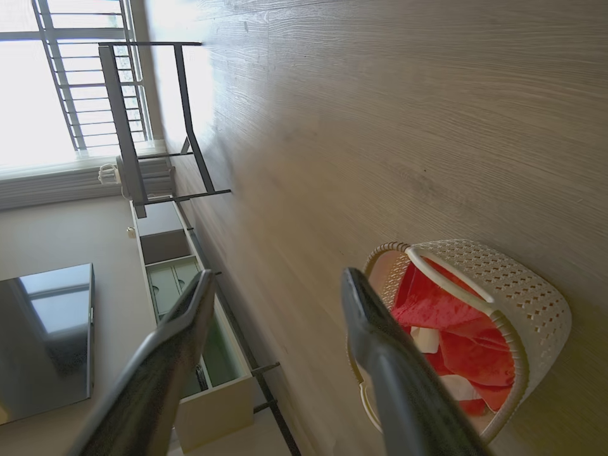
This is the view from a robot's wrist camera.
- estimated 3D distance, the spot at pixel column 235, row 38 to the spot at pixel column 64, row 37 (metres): 2.66
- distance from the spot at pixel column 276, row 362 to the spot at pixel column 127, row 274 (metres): 1.45
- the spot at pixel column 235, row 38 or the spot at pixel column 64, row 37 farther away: spot at pixel column 64, row 37
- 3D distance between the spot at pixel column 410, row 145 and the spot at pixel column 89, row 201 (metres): 3.49
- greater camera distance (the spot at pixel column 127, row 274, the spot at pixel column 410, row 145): spot at pixel column 127, row 274
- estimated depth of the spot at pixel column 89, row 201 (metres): 3.06
